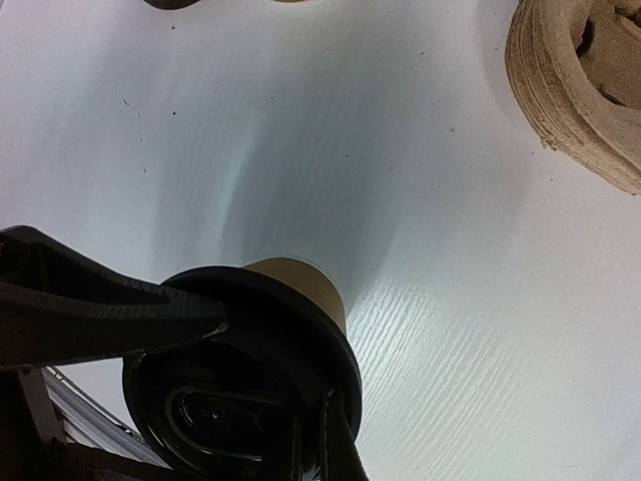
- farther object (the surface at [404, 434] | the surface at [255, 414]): The surface at [404, 434].
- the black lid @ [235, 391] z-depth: 90 mm.
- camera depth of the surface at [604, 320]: 151 mm.
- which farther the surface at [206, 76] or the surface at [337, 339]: The surface at [206, 76].
